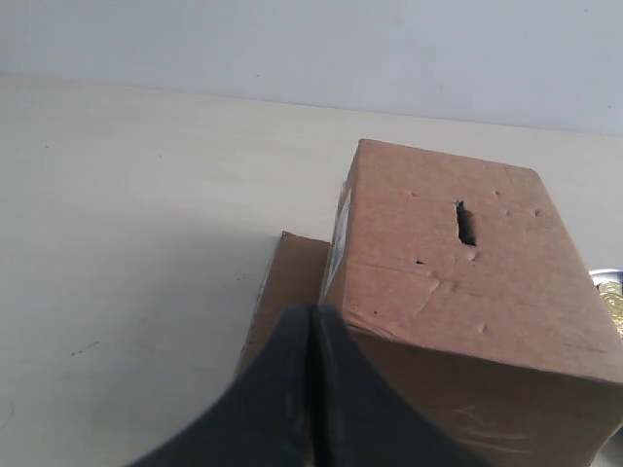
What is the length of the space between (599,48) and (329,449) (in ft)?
2.37

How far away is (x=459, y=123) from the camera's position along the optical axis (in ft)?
2.24

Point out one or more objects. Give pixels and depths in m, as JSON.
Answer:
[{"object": "box", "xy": [458, 282], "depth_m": 0.246}]

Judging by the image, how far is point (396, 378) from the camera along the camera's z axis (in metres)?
0.22

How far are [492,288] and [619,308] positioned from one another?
0.22 meters

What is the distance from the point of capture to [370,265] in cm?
24.8

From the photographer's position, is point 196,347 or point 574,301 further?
point 196,347

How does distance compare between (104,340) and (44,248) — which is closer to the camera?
(104,340)

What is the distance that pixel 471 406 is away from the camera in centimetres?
22.5

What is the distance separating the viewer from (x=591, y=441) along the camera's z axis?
0.751 feet

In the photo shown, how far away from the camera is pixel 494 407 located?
8.79 inches

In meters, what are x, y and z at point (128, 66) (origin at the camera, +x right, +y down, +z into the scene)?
(-0.239, -0.191, 0.636)

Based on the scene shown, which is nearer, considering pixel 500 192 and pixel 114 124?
pixel 500 192

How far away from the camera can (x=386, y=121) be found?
0.66m

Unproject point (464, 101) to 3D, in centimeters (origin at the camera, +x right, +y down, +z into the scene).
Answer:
(21.7, -15.4, 67.3)

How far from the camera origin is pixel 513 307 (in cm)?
23.5

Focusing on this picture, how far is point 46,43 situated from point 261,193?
0.37 metres

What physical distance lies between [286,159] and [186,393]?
1.001ft
